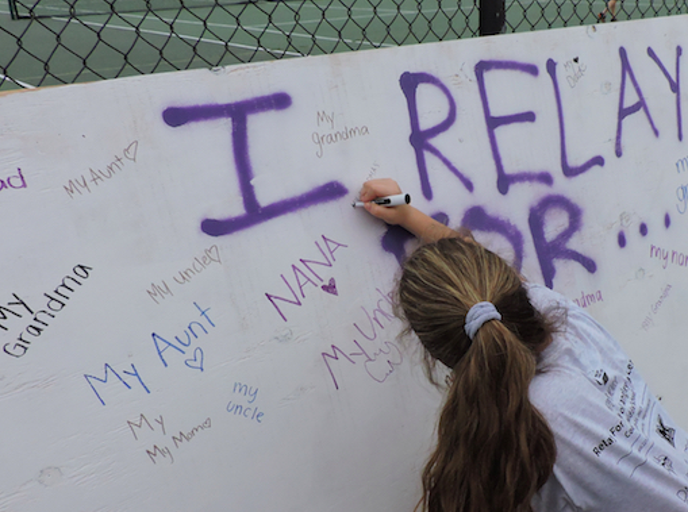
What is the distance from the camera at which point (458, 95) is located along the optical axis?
2.04m

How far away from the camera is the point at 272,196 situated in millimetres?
1709

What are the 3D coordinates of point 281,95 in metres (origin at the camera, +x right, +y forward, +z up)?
(-0.14, 1.75, 0.36)

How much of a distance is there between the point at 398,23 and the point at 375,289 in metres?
13.5

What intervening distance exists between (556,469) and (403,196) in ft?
2.44

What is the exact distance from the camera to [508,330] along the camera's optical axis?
4.51 ft

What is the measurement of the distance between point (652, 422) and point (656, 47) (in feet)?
4.84

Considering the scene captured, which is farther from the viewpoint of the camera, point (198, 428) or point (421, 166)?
point (421, 166)

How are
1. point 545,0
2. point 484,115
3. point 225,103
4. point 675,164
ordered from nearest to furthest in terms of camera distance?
point 225,103, point 484,115, point 675,164, point 545,0

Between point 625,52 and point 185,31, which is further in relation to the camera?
point 185,31

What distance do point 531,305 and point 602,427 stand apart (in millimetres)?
284

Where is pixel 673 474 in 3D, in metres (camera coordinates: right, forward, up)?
(0.69, 1.47, -0.46)

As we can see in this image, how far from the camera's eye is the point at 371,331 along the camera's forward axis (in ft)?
6.02

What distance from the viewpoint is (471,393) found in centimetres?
134

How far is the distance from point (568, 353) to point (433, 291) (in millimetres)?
317

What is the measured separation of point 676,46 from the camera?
2547mm

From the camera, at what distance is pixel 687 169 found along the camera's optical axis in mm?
2532

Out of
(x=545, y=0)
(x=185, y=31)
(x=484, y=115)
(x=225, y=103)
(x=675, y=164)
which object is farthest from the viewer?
(x=185, y=31)

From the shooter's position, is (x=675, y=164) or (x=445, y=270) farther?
(x=675, y=164)

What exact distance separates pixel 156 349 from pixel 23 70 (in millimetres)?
10659

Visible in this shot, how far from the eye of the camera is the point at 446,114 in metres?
2.01

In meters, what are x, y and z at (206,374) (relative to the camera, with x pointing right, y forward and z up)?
(-0.29, 1.60, -0.25)

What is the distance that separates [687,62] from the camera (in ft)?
8.44
